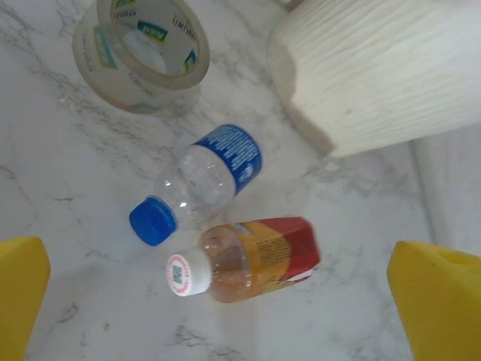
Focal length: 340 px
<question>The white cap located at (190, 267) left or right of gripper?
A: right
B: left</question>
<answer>B: left</answer>
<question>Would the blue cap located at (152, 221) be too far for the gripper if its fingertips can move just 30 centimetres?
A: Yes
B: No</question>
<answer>B: No</answer>
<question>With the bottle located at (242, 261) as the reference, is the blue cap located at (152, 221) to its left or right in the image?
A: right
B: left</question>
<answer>B: left</answer>
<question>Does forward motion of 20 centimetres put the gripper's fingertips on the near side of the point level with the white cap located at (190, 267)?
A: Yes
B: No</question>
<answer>B: No</answer>
